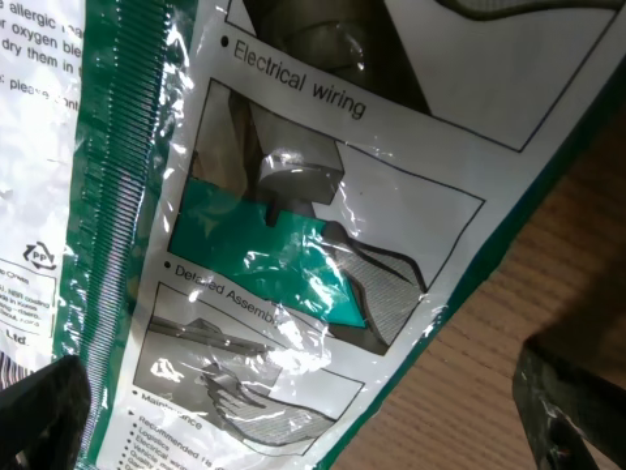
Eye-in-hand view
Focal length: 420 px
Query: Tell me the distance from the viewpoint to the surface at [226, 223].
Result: 3.4 inches.
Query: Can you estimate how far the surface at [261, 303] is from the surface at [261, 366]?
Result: 0.8 inches.
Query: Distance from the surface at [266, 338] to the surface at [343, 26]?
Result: 2.7 inches.
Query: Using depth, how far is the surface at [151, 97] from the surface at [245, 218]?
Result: 1.1 inches.
